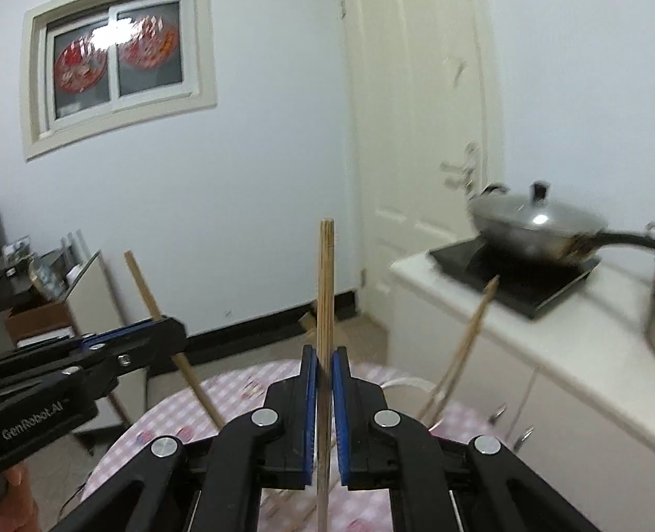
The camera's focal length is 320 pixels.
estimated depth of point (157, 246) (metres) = 1.45
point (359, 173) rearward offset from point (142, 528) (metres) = 1.62
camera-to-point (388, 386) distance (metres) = 0.32
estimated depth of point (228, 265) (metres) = 1.64
